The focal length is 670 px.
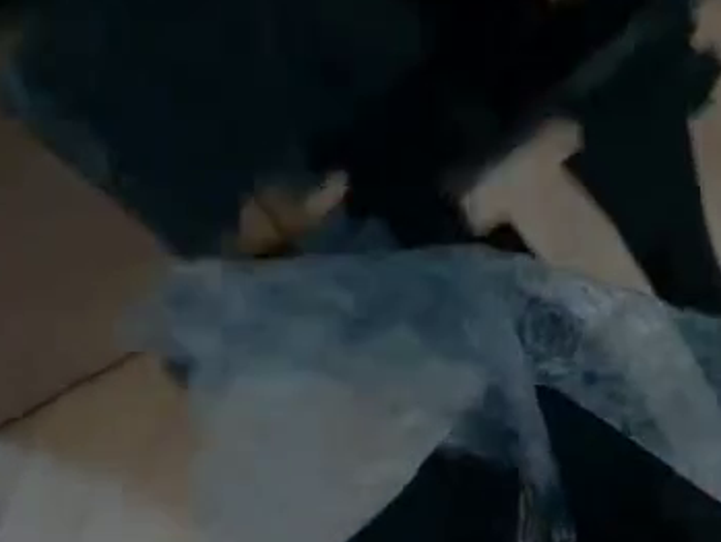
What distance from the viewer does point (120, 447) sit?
41.8cm

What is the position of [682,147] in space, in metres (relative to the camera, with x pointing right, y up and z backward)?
(0.061, 0.024, -0.121)

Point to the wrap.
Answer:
(494, 367)

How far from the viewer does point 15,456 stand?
0.46 m

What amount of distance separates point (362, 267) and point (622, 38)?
66mm

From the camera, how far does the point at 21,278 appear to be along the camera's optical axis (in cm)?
39.3

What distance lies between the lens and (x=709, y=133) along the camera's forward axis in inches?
13.21

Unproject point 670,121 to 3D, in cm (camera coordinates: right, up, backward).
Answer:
(5.7, 2.8, -11.8)

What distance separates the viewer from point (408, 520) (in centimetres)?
6.2

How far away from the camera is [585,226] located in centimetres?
34.1

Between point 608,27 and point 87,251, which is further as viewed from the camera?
point 87,251

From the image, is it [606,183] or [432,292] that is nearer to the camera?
[432,292]

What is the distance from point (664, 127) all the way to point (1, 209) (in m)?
0.34

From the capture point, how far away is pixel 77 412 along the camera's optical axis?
0.45 meters

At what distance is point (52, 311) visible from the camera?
1.368ft

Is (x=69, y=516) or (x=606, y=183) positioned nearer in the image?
(x=606, y=183)

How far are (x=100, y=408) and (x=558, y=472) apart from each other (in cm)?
41.7

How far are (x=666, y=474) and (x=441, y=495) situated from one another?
25 millimetres
